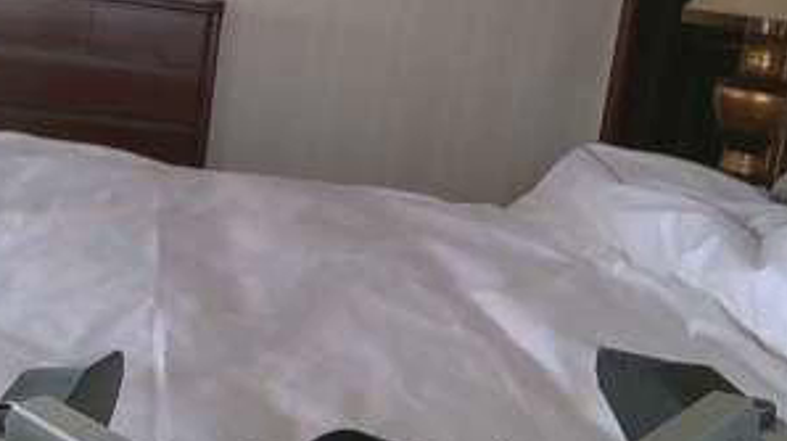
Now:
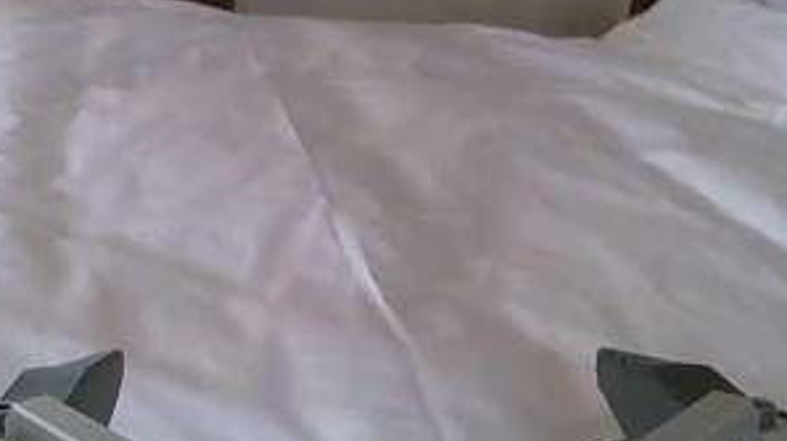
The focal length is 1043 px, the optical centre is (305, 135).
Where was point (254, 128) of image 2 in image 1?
[126, 247]
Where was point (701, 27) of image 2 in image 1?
[577, 197]
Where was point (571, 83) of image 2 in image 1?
[442, 236]
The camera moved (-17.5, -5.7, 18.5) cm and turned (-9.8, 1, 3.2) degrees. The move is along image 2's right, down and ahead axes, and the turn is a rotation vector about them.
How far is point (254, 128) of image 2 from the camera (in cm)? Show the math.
Same point in image 1: (126, 247)
Lens distortion: small
Without the rotation = (126, 247) rotated by (9.8, -1, -3.2) degrees = (110, 79)
Disparity in x = 110 - 254 = -144 px
Pixels from centre = 110 - 305 = -195 px
Depth = (focal length · move right - pixels from centre · move ahead) / disparity = (1043 · (-17.5) - (-195) · 18.5) / (-144) = (-18252.5 - (-3607.5)) / (-144) = -14645 / (-144) = 101.7 cm
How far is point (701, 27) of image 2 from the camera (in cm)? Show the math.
Same point in image 1: (577, 197)
Lens distortion: small
Without the rotation = (577, 197) rotated by (9.8, -1, -3.2) degrees = (557, 3)
Disparity in x = 557 - 701 = -144 px
Pixels from centre = 557 - 305 = 252 px
Depth = (focal length · move right - pixels from centre · move ahead) / disparity = (1043 · (-17.5) - 252 · 18.5) / (-144) = (-18252.5 - 4662) / (-144) = -22914.5 / (-144) = 159.1 cm
